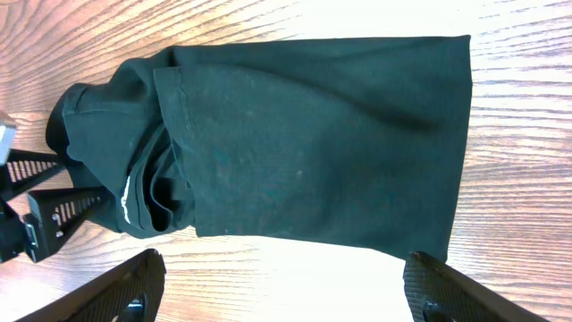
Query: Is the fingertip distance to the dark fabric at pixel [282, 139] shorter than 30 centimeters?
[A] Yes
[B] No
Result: [A]
